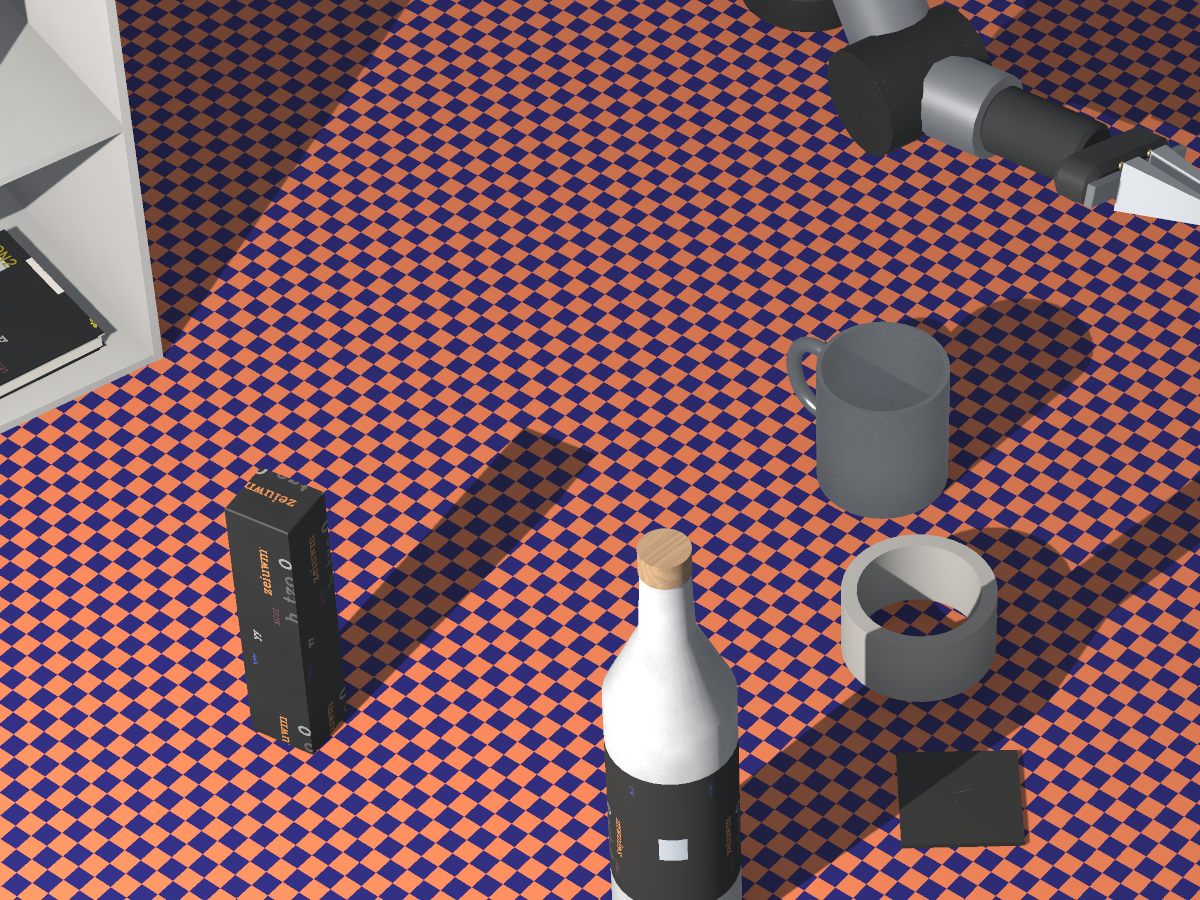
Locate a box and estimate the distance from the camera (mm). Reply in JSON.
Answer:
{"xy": [287, 609], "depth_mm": 2889}

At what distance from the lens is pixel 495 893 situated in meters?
2.893

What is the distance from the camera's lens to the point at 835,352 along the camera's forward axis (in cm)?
309.1

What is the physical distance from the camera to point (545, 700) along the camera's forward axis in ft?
9.844

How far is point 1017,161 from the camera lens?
3159 millimetres

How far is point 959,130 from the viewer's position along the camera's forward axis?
3167 millimetres

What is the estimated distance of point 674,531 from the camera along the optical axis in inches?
105.46

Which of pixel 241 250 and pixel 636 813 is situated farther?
pixel 241 250

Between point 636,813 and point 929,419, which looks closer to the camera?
point 636,813

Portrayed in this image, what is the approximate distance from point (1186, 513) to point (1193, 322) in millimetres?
175

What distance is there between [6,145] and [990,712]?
705mm

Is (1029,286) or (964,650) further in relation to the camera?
(1029,286)

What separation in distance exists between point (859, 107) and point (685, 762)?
623mm

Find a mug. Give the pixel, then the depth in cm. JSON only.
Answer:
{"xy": [878, 417], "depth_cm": 303.7}

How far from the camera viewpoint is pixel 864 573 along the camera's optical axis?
3006mm

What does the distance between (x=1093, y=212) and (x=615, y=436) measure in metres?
0.379

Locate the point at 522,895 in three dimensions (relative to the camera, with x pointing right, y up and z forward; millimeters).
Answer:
(-46, -262, 2892)

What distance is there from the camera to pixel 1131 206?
310.7 centimetres

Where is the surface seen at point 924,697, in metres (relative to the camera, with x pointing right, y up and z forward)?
(0.197, -0.150, 2.986)
